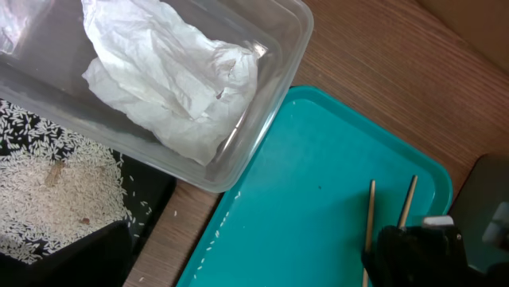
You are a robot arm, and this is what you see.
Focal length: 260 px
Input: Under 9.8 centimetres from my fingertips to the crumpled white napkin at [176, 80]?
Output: No
